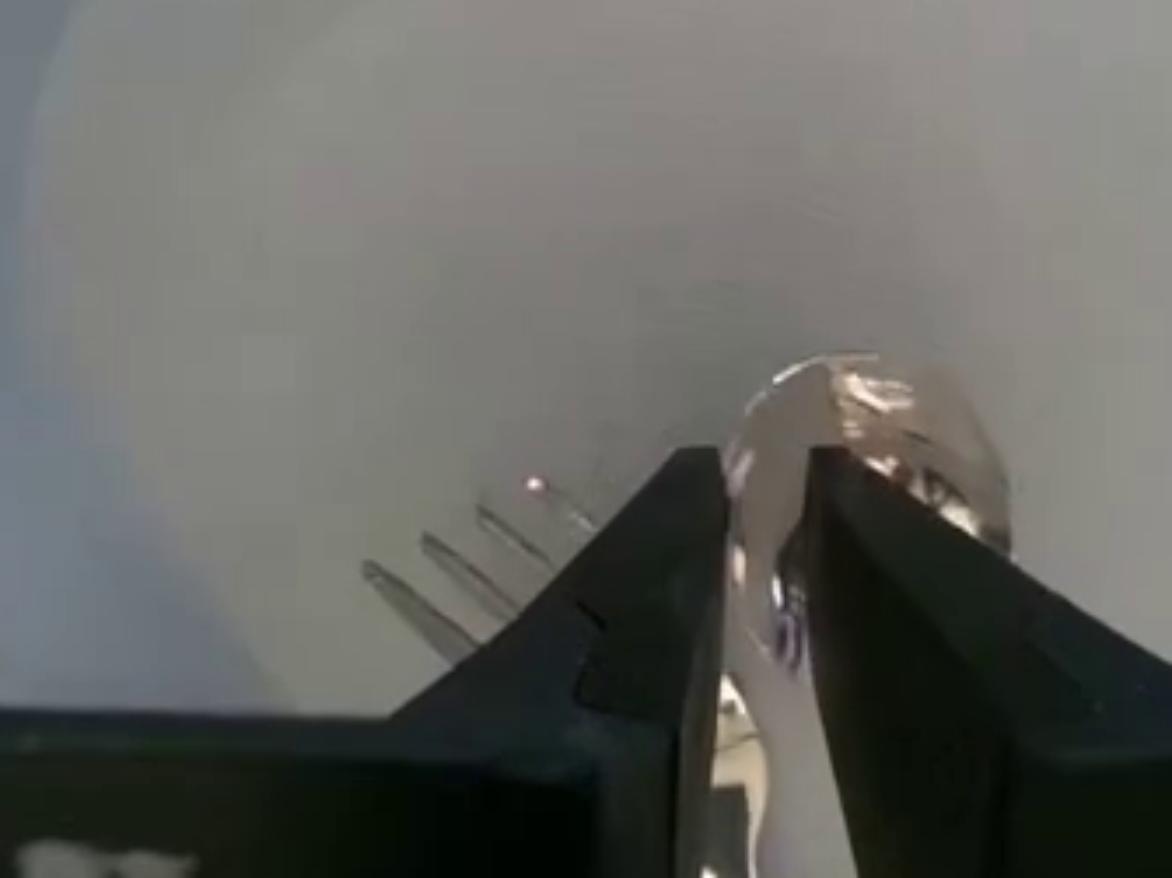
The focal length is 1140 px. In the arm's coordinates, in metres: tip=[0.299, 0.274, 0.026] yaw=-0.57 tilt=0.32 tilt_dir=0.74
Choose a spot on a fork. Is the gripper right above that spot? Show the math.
Fork: at (519, 557)
Spot straight below the gripper: (701, 447)
Gap right in the image ~ -0.022 m
Gap up in the image ~ -0.014 m
Image right, in the arm's axes = (cos(yaw), sin(yaw)) = (cos(-0.57), sin(-0.57)) = (0.842, -0.540)
Image up, in the arm's axes = (-sin(yaw), cos(yaw)) = (0.540, 0.842)
Move = gap right * image right + gap up * image up = -0.022 * (0.842, -0.540) + (-0.014) * (0.540, 0.842) = (-0.026, 0.000) m
New position = tip + move = (0.299, 0.274) + (-0.026, 0.000) = (0.273, 0.274) m
Length of the move = sqrt((-0.026)**2 + 0.000**2) = 0.026 m
Lined up (within 0.02 m)? 0.026 >= 0.02, so no
